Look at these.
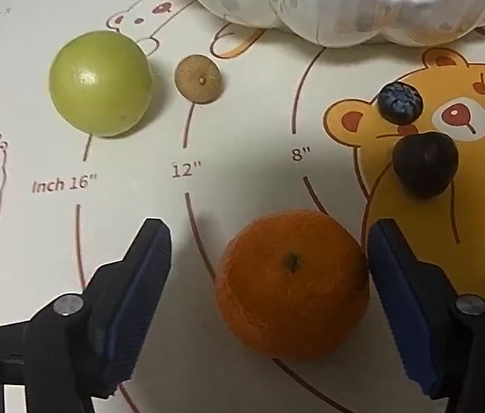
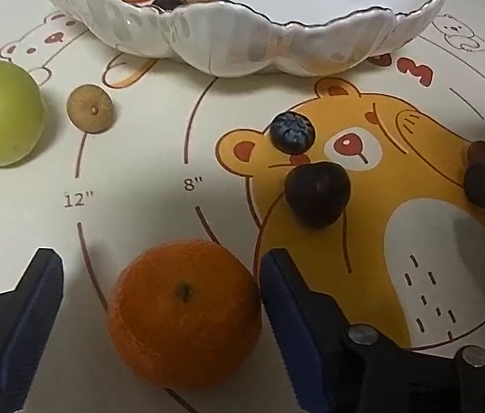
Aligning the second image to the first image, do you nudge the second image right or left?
Right
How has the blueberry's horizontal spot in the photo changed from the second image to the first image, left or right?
Right
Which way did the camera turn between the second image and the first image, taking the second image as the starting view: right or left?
Left
